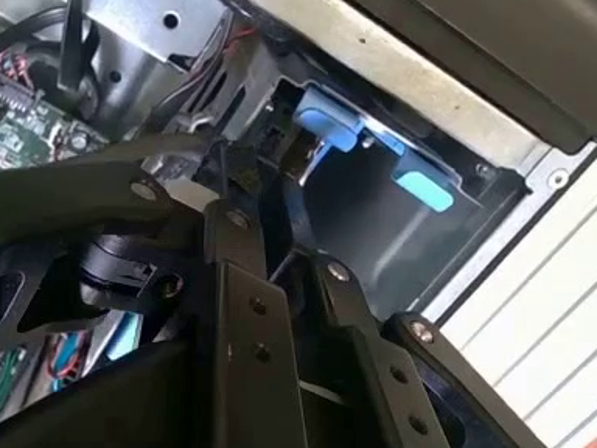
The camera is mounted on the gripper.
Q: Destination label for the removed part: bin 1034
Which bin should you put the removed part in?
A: The removed part should go in bin 1034.
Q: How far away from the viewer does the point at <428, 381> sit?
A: 11.1 centimeters
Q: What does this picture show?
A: It shows a black gripper reaching into an open electronics chassis that has blue plastic pieces, wiring and a circuit board.
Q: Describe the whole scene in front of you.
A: Black gripper fingers with metal fasteners reach into an open metal chassis, near a dark bay with blue plastic parts. A green circuit board and some wires are visible on the left. A pale surface with dark parallel lines lies to the right of the chassis.
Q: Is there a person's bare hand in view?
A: No, there isn't.
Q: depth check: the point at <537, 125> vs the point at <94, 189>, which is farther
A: the point at <537, 125>
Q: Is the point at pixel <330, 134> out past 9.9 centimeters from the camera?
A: yes
